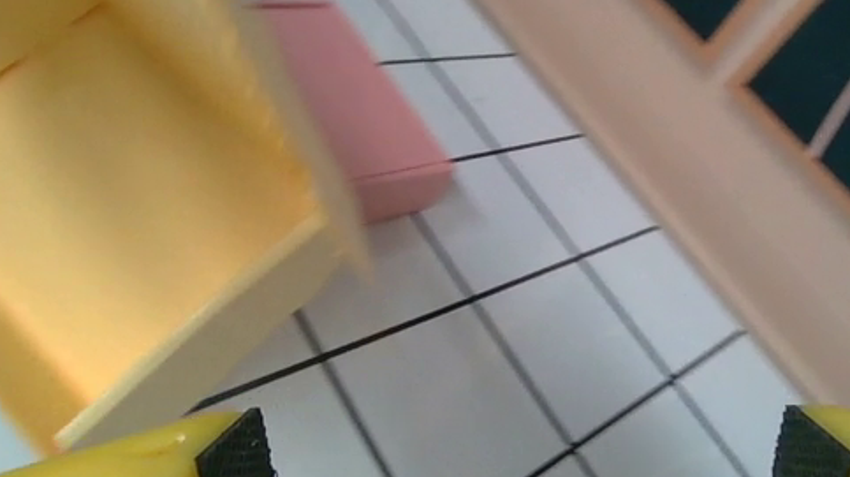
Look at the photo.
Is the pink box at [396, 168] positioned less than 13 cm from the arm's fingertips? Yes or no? no
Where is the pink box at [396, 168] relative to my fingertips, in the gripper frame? 6.5 cm left, 8.8 cm down, 28.5 cm forward
